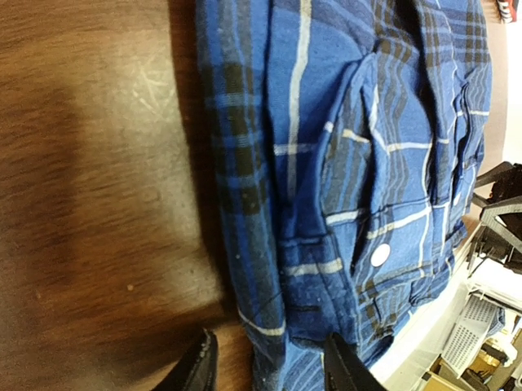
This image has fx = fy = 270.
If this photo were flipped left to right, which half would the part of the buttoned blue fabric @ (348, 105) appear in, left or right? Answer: left
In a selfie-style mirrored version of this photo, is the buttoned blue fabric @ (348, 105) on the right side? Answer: no
